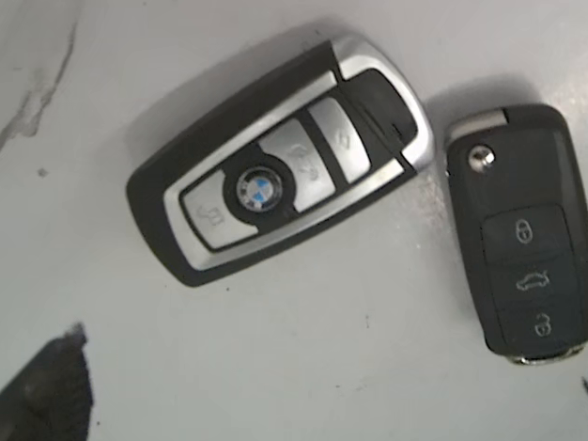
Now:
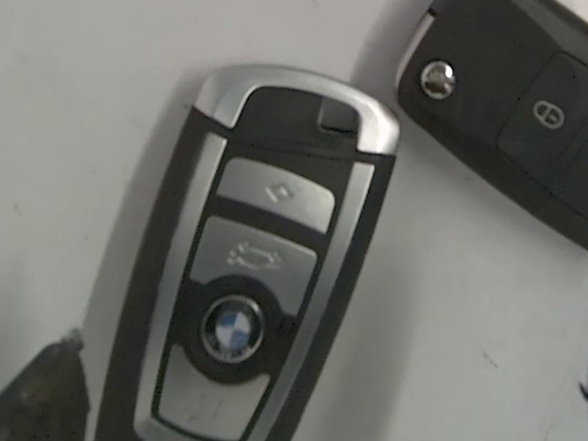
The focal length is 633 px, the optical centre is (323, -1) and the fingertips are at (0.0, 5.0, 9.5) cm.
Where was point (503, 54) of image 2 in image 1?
[527, 178]
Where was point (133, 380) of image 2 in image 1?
[184, 168]
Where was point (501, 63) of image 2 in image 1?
[521, 181]
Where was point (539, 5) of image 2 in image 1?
[569, 167]
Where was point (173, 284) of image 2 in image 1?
[245, 138]
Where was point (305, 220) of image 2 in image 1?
[344, 166]
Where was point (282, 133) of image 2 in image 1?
[369, 106]
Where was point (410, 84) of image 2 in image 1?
[463, 144]
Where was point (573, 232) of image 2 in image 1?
[478, 299]
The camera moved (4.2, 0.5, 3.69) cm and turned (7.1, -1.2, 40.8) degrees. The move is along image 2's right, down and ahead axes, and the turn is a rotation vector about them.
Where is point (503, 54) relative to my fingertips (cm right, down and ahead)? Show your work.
In image 1: (527, 178)
Lens distortion: small, but non-square pixels can throw off triangulation
Depth ≈ 11.6 cm
Right of the camera = (x − centre x) × depth / focal length = (503 − 323) × 11.6 / 633 = 3.3 cm
Down from the camera = (y − centre y) × depth / focal length = (54 − (-1)) × 11.6 / 633 = 1.0 cm
Offset = (right, down, depth) − fingertips = (3.3, 1.0, 11.6) − (0.0, 5.0, 9.5) = (3.3, -4.0, 2.1) cm
Between the fingers? no
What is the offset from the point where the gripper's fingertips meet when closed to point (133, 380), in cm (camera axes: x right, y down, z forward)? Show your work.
In image 1: (184, 168)
Lens distortion: small
Without the rotation = (184, 168) rotated by (-7.1, 1.2, -40.8) degrees = (369, 297)
Disparity in x = 369 − 133 = 236 px
Pixels from centre = 369 − 323 = 46 px
Depth = (focal length × move right − pixels from centre × move ahead) / disparity = (633 × 4.2 − 46 × 3.69) / 236 = (2658.6 − 169.74) / 236 = 2488.86 / 236 = 10.5 cm
Right of the camera ≈ -3.2 cm
Down from the camera ≈ 5.9 cm
Offset = (right, down, depth) − fingertips = (-3.2, 5.9, 10.5) − (0.0, 5.0, 9.5) = (-3.2, 0.9, 1.0) cm
Between the fingers? maybe
